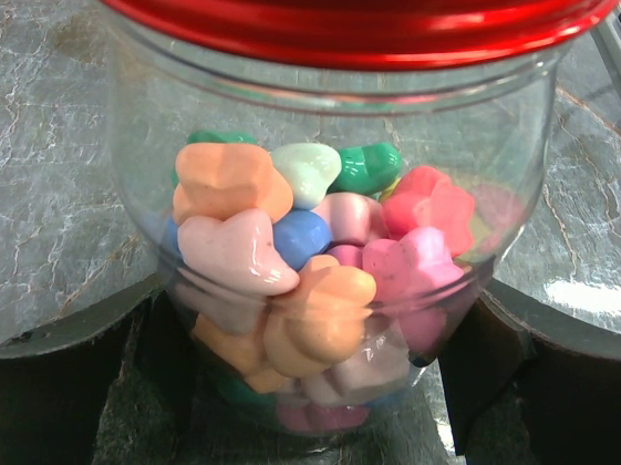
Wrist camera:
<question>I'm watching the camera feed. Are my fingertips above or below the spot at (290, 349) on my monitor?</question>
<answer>above</answer>
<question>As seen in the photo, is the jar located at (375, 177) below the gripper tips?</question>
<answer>no</answer>
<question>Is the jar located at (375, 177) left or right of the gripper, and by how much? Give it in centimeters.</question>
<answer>right by 1.2 cm</answer>
